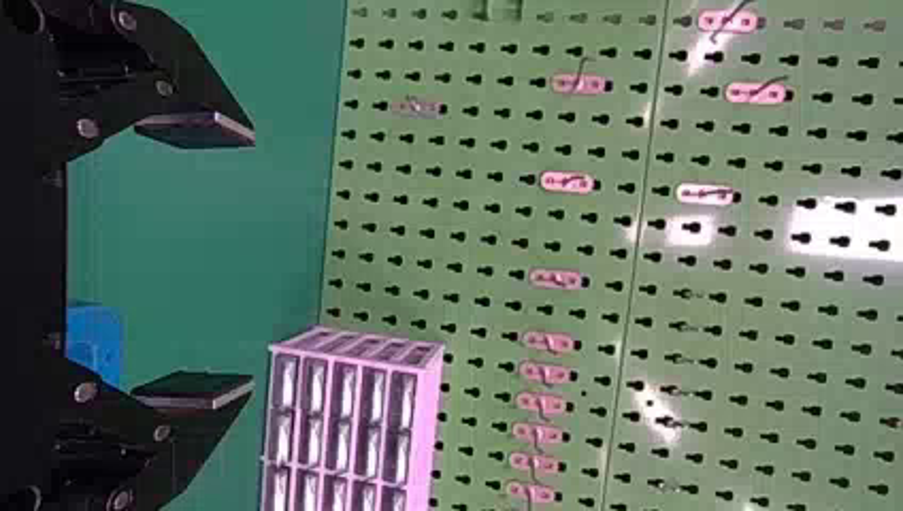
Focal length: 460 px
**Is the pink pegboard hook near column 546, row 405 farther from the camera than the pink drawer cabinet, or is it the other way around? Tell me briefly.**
Looks like the pink pegboard hook.

